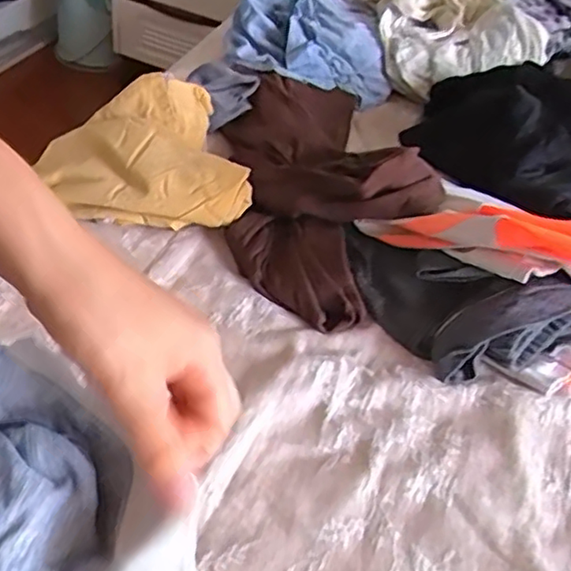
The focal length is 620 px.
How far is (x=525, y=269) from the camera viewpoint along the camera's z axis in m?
0.489

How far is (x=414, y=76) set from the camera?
762mm

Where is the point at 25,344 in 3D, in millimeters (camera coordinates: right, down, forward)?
(-121, 27, 276)

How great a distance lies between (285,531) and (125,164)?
1.148 ft

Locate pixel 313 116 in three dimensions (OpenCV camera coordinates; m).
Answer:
(0.031, -0.195, 0.712)

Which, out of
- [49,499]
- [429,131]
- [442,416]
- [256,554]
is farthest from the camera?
[429,131]

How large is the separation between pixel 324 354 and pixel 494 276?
0.144 metres

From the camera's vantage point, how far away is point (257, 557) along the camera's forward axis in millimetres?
394

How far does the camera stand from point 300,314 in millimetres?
519

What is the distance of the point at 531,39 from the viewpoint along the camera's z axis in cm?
77.2

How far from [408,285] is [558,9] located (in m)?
0.507

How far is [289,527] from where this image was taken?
41.0cm

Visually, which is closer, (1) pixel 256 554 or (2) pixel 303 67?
(1) pixel 256 554

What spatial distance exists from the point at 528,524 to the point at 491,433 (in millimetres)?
63

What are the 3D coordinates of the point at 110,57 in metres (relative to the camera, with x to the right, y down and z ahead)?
(-0.485, -0.633, 1.639)

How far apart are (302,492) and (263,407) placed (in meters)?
0.063

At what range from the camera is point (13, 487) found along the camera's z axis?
0.868ft

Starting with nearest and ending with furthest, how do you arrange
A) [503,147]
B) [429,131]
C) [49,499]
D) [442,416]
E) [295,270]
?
[49,499], [442,416], [295,270], [503,147], [429,131]

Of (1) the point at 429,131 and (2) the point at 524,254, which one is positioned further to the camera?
(1) the point at 429,131

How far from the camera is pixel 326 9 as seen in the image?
791 mm

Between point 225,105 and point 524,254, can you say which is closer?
point 524,254

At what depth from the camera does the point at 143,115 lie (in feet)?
1.970

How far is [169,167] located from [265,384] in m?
0.229
